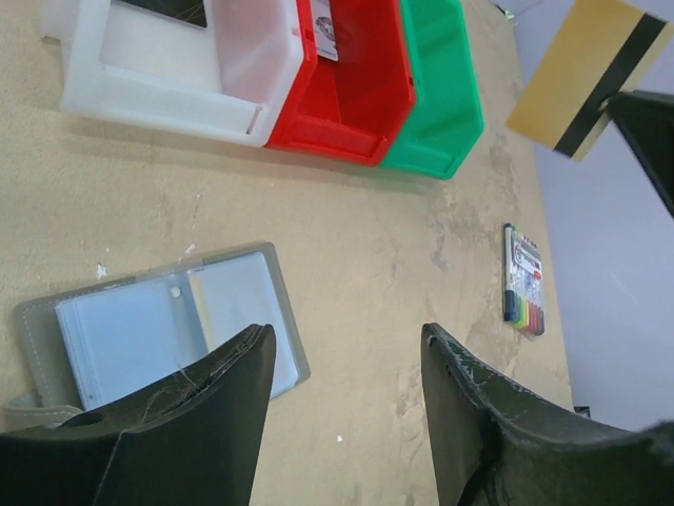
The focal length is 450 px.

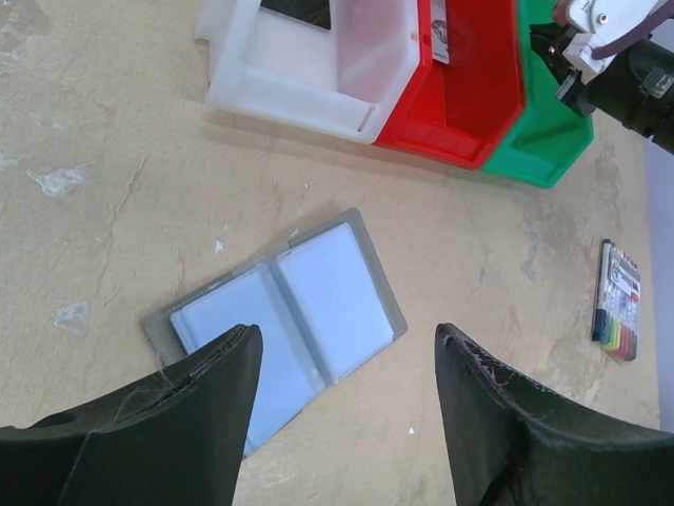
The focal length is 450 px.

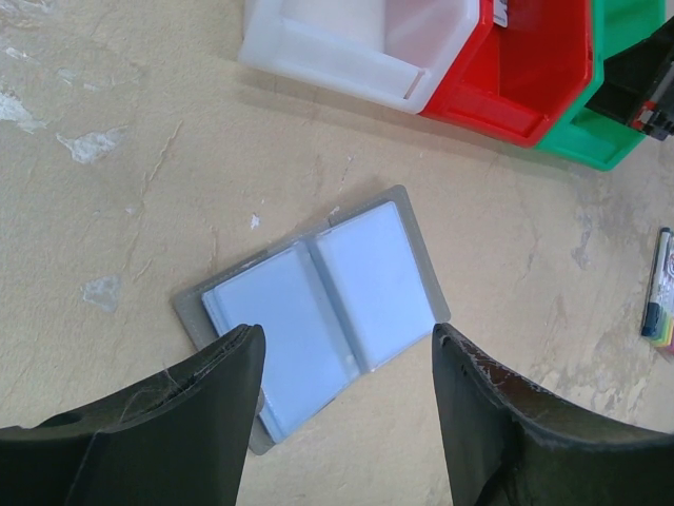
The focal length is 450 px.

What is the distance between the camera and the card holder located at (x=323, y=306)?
27.4 centimeters

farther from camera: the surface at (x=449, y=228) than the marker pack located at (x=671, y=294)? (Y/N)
N

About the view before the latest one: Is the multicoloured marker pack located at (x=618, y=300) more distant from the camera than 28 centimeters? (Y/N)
Y

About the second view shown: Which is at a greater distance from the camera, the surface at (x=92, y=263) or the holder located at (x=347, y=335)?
The holder located at (x=347, y=335)

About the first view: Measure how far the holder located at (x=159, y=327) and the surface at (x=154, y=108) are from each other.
12.0 centimeters

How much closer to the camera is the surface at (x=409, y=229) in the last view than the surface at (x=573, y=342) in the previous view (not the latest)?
21.9 centimeters

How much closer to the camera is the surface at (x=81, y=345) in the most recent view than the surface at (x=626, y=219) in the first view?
46.2 centimeters

